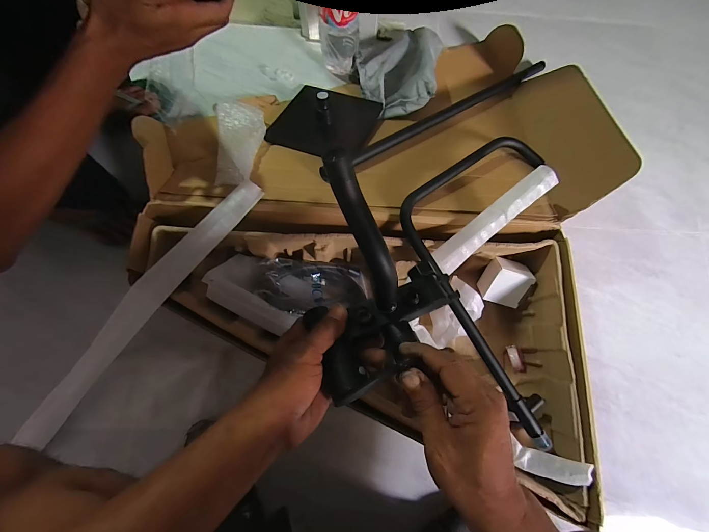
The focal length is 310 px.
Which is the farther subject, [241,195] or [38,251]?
[38,251]

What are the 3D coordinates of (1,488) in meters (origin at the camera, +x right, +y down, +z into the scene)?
(-0.272, 0.171, 0.237)

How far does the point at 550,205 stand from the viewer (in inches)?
22.27

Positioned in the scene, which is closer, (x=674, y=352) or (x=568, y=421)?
(x=568, y=421)

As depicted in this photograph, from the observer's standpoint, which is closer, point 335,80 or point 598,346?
point 598,346

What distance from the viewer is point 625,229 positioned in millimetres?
729

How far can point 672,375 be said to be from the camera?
0.642 m

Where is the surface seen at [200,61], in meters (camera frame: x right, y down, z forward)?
(-0.382, -0.507, 0.767)

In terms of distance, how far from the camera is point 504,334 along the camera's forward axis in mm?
626

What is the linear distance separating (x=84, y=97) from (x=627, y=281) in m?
0.967

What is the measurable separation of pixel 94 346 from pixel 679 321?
112.0 centimetres

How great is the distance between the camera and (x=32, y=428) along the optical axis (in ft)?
1.668

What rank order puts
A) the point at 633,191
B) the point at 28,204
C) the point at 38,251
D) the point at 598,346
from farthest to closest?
the point at 633,191
the point at 598,346
the point at 38,251
the point at 28,204

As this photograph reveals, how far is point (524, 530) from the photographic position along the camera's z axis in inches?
9.06

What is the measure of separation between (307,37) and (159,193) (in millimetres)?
558

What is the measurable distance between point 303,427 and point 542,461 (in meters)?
0.412

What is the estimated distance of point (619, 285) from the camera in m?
0.673

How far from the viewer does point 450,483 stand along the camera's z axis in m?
0.240

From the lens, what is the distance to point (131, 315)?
18.74 inches

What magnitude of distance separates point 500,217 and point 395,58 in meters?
0.446

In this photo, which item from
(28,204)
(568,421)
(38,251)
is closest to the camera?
(28,204)

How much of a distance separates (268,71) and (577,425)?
96.3 centimetres

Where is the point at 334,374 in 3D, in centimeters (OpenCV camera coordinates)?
(-2.0, 11.1, 31.6)
